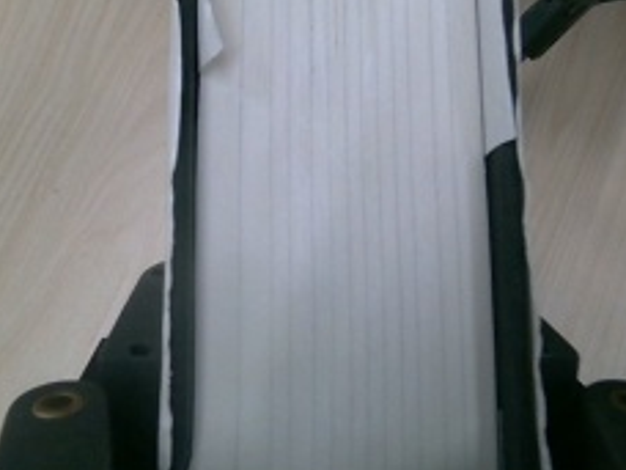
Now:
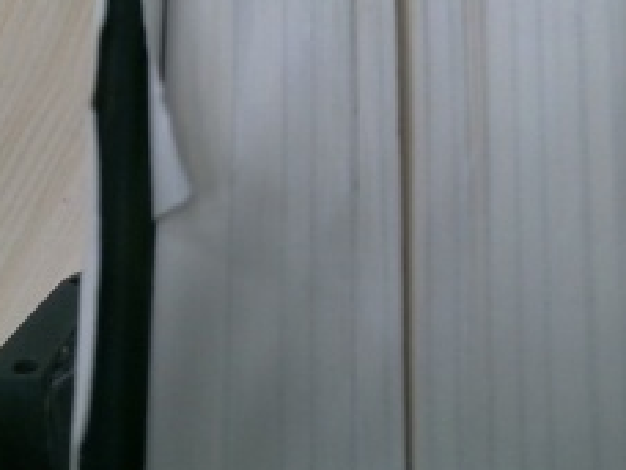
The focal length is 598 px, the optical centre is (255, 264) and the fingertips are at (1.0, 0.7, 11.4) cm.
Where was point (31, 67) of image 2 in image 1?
[23, 73]
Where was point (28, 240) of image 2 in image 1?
[23, 226]
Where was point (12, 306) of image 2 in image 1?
[9, 285]
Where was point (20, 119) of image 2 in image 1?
[14, 120]
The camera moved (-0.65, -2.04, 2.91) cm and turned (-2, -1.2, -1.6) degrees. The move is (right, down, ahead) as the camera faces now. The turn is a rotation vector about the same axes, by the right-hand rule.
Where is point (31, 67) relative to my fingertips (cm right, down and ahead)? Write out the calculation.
Same point in image 1: (23, 73)
Lens distortion: small
Without the rotation = (23, 73) rotated by (2, 1.2, 1.6) degrees = (40, 45)
Disparity in y = 45 - 67 = -22 px
Pixels from centre = 45 - 264 = -219 px
Depth = (focal length × move down - pixels from centre × move ahead) / disparity = (598 × (-2.04) - (-219) × 2.91) / (-22) = (-1219.92 - (-637.29)) / (-22) = -582.63 / (-22) = 26.5 cm
Right of the camera = (x - centre x) × depth / focal length = (31 - 255) × 26.5 / 598 = -9.9 cm
Down from the camera = (y - centre y) × depth / focal length = (67 - 264) × 26.5 / 598 = -8.7 cm
From the fingertips = (right, down, depth) - fingertips = (-9.9, -8.7, 26.5) - (1.0, 0.7, 11.4) = (-10.9, -9.4, 15.1) cm
If I closed now, would that point be between the fingertips? no
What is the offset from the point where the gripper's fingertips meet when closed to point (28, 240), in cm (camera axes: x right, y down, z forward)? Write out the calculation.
Same point in image 1: (23, 226)
Lens distortion: small
Without the rotation = (23, 226) rotated by (2, 1.2, 1.6) degrees = (38, 199)
Disparity in y = 199 - 240 = -41 px
Pixels from centre = 199 - 264 = -65 px
Depth = (focal length × move down - pixels from centre × move ahead) / disparity = (598 × (-2.04) - (-65) × 2.91) / (-41) = (-1219.92 - (-189.15)) / (-41) = -1030.77 / (-41) = 25.1 cm
Right of the camera = (x - centre x) × depth / focal length = (28 - 255) × 25.1 / 598 = -9.5 cm
Down from the camera = (y - centre y) × depth / focal length = (240 - 264) × 25.1 / 598 = -1.0 cm
From the fingertips = (right, down, depth) - fingertips = (-9.5, -1.0, 25.1) - (1.0, 0.7, 11.4) = (-10.5, -1.7, 13.7) cm
If I closed now, would that point be between the fingertips? no
